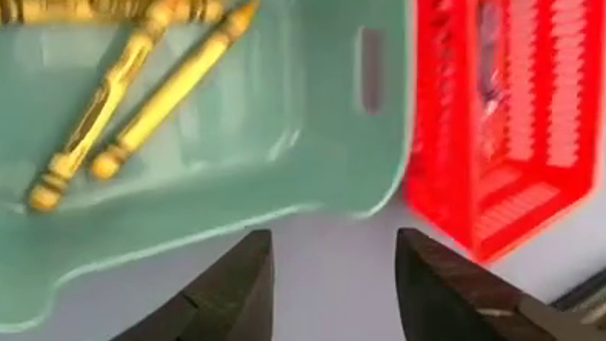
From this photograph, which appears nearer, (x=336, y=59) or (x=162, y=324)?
(x=162, y=324)

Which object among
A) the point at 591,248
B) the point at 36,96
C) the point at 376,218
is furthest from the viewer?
the point at 591,248

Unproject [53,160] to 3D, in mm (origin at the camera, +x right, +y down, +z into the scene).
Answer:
(-85, -3, 168)

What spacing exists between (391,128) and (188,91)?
78mm

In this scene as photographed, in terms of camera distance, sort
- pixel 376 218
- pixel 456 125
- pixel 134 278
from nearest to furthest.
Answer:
pixel 134 278, pixel 456 125, pixel 376 218

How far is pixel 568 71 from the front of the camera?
0.282 meters

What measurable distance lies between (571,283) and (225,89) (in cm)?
36.2

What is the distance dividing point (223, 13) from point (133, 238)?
0.093 meters

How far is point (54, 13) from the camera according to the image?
158mm

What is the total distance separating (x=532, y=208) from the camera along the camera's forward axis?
28.2 cm

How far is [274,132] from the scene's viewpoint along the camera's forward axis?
0.730 feet

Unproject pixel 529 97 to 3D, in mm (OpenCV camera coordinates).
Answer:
(136, -44, 303)

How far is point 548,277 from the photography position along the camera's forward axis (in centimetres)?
39.9

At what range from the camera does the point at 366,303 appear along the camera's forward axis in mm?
285

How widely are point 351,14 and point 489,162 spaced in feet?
0.556

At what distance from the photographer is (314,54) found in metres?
0.216

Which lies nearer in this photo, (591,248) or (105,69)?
(105,69)

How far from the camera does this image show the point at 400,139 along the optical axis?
0.623 feet

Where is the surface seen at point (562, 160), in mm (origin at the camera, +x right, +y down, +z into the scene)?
(154, -6, 302)

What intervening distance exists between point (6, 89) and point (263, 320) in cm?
12.8

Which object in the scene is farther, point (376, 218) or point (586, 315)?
point (586, 315)

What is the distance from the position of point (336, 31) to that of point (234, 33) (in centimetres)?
4.1

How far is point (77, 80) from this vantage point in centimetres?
17.1
